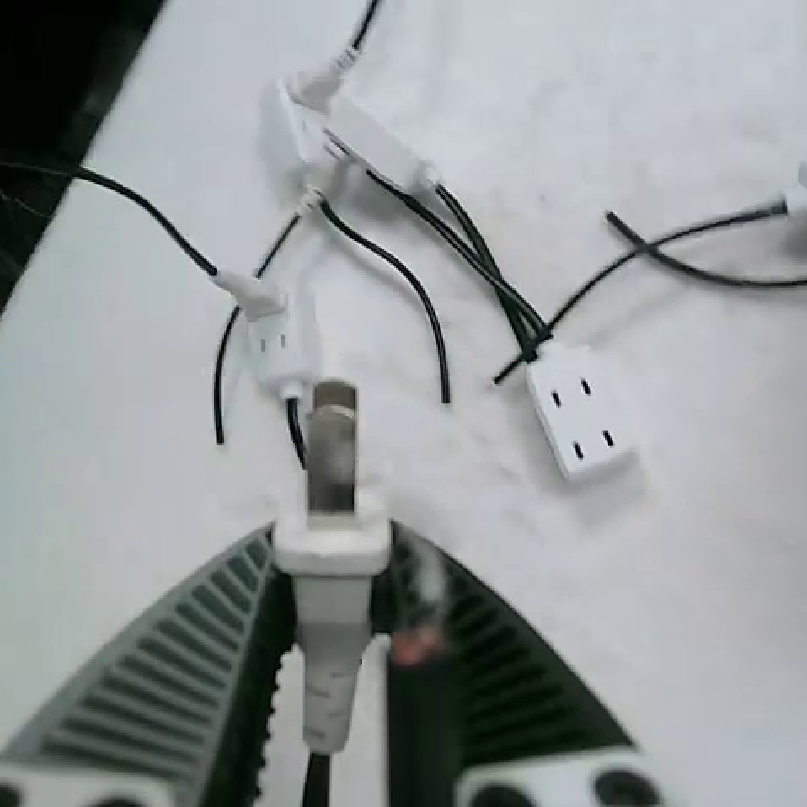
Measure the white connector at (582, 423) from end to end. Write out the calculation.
True span: about 5.8 cm
Edges: (549, 342), (602, 471)
Apparent span = sqrt((602 - 549)^2 + (471 - 342)^2) = 139 px
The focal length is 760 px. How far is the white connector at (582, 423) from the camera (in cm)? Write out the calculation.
Distance from the camera = focal length * true span / apparent span = 760 * 5.8 / 139 = 31.7 cm
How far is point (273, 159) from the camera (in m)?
0.41
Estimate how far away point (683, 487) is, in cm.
29.2
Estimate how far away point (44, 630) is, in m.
0.45
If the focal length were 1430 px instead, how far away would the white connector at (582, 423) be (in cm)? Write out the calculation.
Distance from the camera = focal length * true span / apparent span = 1430 * 5.8 / 139 = 59.7 cm
